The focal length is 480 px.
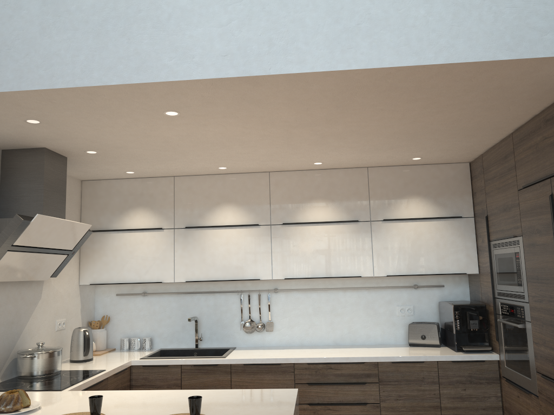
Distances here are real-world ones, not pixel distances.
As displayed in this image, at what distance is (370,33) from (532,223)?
5.47 ft

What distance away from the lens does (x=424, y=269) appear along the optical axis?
402cm

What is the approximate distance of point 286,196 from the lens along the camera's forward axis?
4.20 metres

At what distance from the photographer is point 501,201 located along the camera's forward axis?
3438 mm

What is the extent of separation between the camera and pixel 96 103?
2462 mm

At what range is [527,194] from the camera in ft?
9.88

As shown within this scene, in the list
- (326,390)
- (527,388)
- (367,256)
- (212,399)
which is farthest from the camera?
(367,256)

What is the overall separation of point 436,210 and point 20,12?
3.28 m

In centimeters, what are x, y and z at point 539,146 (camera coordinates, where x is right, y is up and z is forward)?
(155, 36, 283)

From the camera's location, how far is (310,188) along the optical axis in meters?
4.19

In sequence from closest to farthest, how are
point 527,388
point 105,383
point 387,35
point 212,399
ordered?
1. point 387,35
2. point 212,399
3. point 527,388
4. point 105,383

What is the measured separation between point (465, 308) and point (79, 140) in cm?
312

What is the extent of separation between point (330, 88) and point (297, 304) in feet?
8.22

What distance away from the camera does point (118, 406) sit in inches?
97.9

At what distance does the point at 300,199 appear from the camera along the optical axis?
4185 mm

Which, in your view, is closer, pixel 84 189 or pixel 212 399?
pixel 212 399

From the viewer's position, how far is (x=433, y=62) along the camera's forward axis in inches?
83.1

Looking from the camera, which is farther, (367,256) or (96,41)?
(367,256)

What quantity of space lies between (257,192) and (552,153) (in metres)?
2.31

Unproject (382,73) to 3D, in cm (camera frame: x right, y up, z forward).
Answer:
(48, 61, 219)

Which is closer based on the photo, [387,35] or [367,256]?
[387,35]

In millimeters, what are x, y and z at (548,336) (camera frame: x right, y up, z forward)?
(1593, -761, 2817)

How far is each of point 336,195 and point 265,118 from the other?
1.56 meters
